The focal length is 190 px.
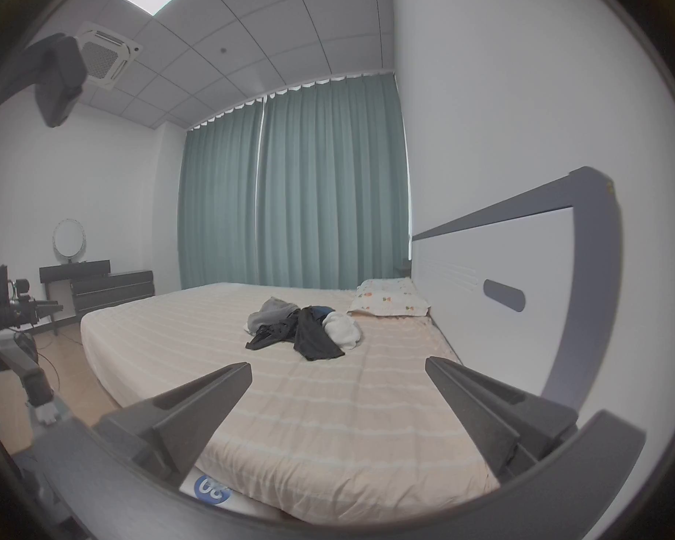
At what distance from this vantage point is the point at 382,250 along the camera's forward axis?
1884mm

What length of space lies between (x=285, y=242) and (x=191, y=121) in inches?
106.26

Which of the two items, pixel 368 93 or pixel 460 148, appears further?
pixel 368 93

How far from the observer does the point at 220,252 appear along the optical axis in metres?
2.263

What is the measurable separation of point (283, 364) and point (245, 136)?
2.718 meters

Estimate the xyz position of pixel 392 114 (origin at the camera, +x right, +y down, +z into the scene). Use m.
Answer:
(0.589, -1.654, 1.636)

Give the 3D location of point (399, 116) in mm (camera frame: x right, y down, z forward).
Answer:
(657, -1612, 1621)

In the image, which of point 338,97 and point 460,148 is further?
point 338,97

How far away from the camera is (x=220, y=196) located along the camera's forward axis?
218.2 cm

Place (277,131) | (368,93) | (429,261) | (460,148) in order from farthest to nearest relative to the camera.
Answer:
(277,131) → (368,93) → (429,261) → (460,148)

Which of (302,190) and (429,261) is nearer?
(429,261)

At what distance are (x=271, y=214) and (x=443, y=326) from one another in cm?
200.0

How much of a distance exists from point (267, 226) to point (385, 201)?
1327 mm

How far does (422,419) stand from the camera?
0.321 meters

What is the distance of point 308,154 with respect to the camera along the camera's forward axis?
188.4 cm

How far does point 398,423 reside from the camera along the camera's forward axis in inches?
12.54

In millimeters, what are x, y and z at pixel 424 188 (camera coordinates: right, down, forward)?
(541, -504, 1074)

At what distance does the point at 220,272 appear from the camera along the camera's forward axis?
7.525 feet

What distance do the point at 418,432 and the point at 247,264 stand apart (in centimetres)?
229.8

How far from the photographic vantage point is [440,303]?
0.723 meters

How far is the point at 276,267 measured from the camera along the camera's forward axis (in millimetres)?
2112

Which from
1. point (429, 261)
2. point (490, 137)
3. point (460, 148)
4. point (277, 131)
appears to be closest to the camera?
point (490, 137)

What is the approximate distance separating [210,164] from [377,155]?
7.532ft
